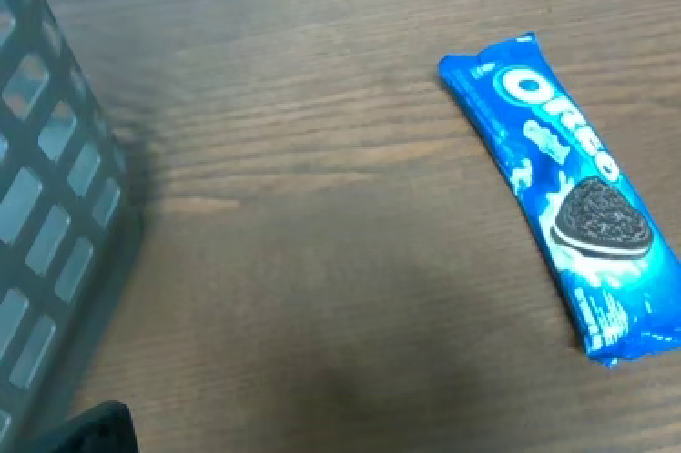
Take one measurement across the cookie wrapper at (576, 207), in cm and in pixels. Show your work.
Physical size ~ 4.8 cm
Endpoints: (536, 233), (625, 178)
Size in the image = sqrt((625 - 536)**2 + (233 - 178)**2) = 105 px
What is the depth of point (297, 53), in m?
0.381
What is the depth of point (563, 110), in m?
0.294
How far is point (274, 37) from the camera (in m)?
0.391
